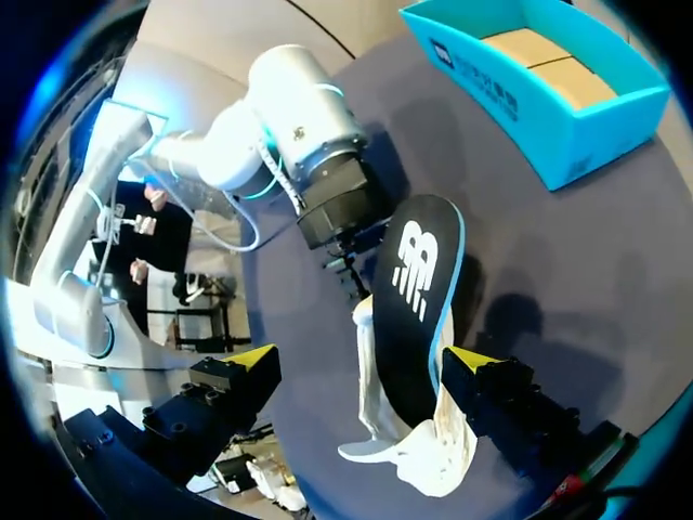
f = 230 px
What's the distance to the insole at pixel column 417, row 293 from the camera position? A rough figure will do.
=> 14cm
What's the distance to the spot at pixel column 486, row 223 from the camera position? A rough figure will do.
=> 25cm
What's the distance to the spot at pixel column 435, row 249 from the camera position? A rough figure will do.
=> 13cm
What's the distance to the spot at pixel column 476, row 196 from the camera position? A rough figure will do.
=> 26cm
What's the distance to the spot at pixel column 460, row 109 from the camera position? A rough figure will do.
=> 27cm
